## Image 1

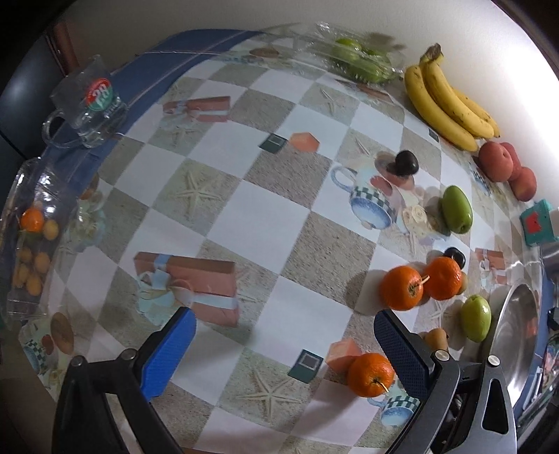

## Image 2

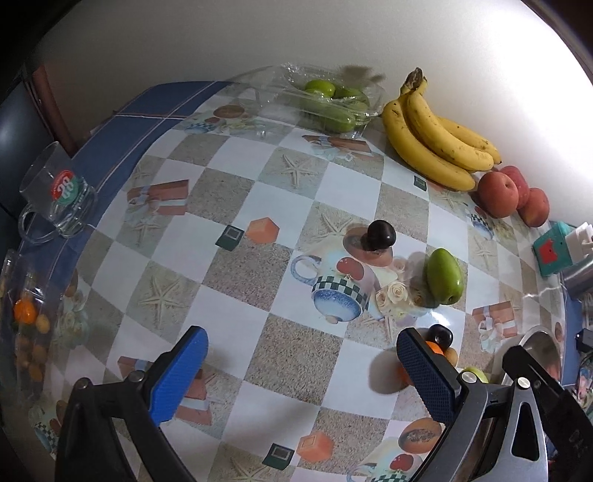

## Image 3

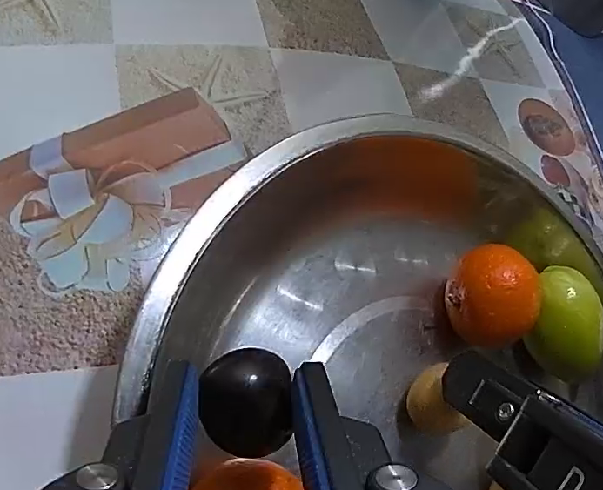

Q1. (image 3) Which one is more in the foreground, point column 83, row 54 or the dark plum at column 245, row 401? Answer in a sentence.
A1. The dark plum at column 245, row 401 is nearer the lens.

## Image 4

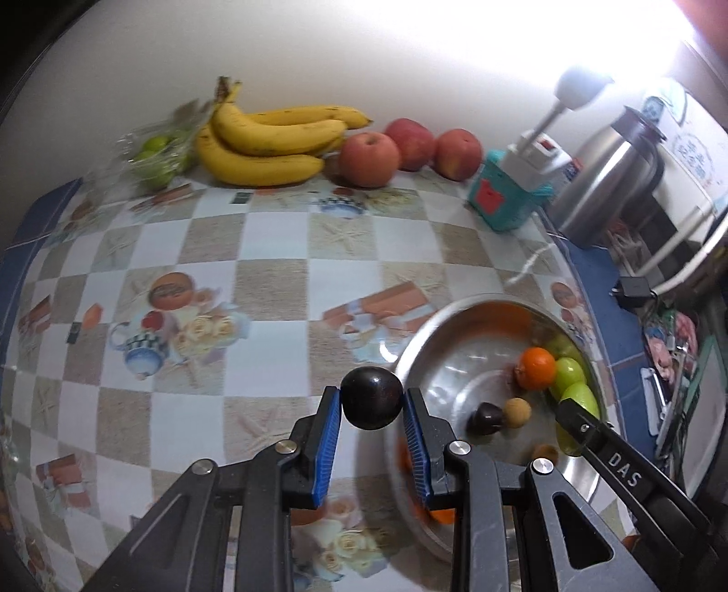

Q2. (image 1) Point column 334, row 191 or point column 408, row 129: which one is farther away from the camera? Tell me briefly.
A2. Looks like point column 408, row 129.

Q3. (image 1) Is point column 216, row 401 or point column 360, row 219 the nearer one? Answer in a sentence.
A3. It's point column 216, row 401.

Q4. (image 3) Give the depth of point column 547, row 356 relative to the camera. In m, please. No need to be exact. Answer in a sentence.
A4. It's 0.21 m away.

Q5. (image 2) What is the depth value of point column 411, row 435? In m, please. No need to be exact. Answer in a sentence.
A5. It's about 0.15 m away.

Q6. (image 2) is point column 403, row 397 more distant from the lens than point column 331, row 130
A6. No.

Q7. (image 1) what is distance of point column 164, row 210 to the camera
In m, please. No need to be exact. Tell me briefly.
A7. 0.17 m, roughly.

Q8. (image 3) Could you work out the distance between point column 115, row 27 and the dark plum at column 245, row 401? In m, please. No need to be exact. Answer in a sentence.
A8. That's roughly 0.16 m.

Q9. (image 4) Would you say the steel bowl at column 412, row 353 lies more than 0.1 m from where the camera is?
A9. Yes.

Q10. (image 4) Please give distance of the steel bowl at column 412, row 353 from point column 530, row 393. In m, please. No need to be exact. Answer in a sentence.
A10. I'd say 0.14 m.

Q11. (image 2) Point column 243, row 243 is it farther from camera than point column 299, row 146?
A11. No.

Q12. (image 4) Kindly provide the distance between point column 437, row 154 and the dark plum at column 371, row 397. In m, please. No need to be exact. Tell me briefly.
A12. About 0.36 m.

